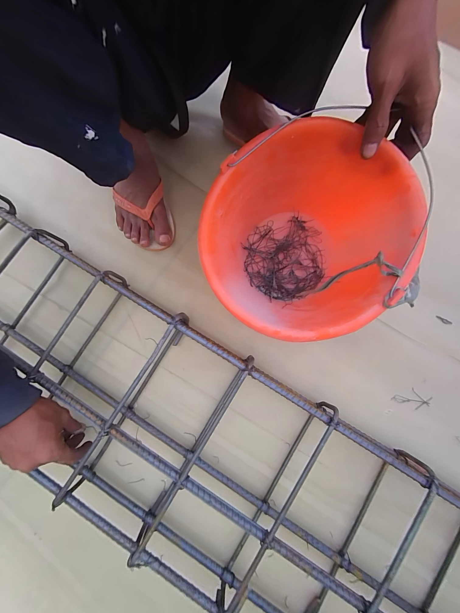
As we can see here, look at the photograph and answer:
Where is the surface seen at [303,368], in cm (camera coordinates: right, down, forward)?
(12.5, 10.6, 39.7)

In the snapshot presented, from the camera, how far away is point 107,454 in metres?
0.373

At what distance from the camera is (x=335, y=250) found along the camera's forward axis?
0.373 metres

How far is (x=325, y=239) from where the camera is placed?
1.273 feet

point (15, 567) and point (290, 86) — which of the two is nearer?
point (290, 86)

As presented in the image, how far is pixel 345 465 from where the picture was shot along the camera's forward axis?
0.364 m

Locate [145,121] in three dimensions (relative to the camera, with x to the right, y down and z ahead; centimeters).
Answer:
(-13.4, -29.4, 37.0)

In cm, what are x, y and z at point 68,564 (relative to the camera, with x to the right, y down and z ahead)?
(-24.3, 39.0, 35.1)

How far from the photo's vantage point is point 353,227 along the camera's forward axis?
0.339 meters

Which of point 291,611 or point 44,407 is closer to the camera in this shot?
point 44,407

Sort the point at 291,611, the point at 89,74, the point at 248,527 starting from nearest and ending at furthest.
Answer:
the point at 89,74 < the point at 248,527 < the point at 291,611

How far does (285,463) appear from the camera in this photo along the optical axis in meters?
0.369

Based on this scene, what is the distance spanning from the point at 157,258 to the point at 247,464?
38.4 cm

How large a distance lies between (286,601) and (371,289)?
46.1cm

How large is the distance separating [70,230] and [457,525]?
2.569 ft

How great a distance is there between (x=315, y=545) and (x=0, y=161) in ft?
2.893

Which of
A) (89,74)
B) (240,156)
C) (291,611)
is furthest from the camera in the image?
(291,611)

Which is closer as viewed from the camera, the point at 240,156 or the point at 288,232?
the point at 240,156

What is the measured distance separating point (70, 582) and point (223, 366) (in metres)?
0.384

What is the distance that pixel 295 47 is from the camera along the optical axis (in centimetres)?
25.9

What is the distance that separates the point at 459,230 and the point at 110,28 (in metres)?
0.624

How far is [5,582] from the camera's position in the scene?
13.49 inches

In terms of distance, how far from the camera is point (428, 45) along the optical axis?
0.187 metres
